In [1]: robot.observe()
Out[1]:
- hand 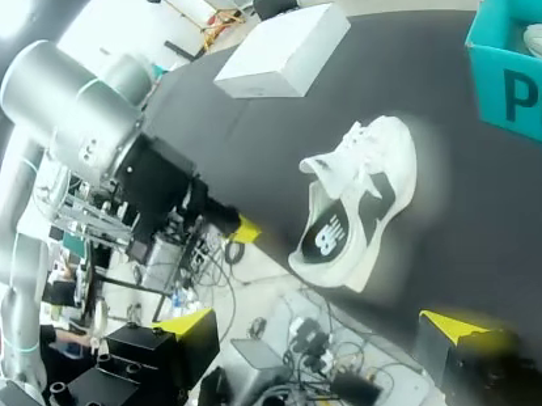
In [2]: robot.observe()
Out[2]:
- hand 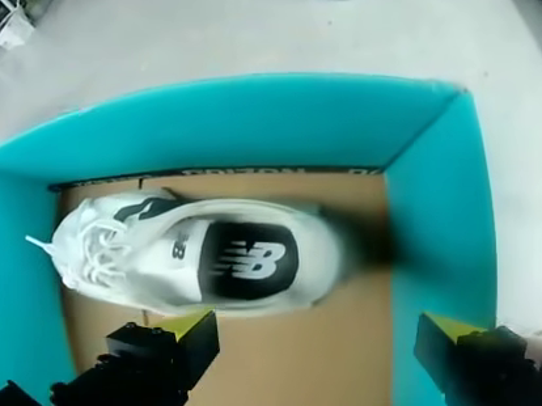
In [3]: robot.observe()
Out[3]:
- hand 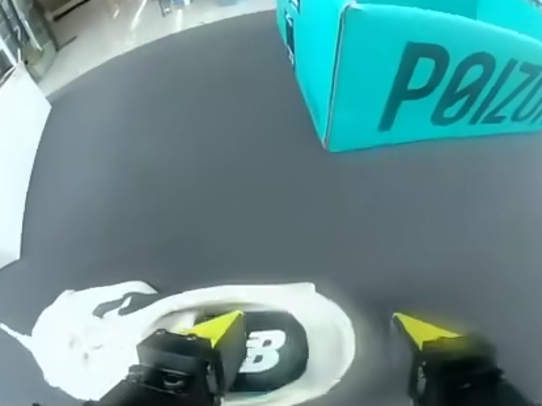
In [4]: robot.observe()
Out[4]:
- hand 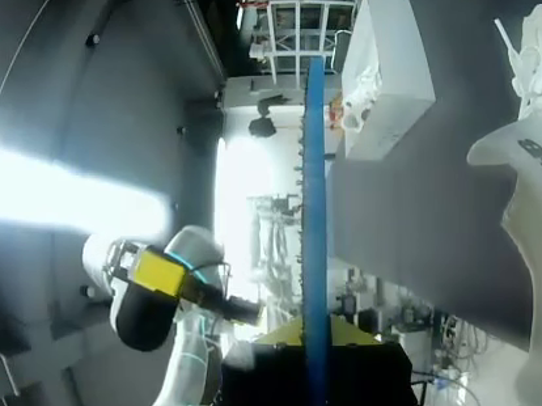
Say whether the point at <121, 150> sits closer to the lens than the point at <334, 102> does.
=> Yes
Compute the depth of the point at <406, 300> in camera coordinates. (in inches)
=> ~79.2 inches
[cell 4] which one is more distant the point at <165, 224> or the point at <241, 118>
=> The point at <241, 118>
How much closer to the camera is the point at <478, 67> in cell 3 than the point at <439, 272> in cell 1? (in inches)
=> 5.6 inches
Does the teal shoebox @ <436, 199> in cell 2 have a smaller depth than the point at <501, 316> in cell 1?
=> Yes
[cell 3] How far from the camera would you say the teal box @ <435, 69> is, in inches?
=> ~6.9 inches
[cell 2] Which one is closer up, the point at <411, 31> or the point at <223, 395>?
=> The point at <223, 395>
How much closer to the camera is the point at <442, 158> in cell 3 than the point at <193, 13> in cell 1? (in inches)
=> 151.2 inches
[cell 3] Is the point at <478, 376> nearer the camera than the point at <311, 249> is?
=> Yes
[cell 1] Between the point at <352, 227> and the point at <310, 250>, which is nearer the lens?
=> The point at <352, 227>
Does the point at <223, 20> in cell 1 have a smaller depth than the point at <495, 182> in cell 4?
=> No
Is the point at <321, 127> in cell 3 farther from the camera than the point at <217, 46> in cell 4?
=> No
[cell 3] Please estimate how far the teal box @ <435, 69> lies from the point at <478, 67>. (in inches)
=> ~1.9 inches
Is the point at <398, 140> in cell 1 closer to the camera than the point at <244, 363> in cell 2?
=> No
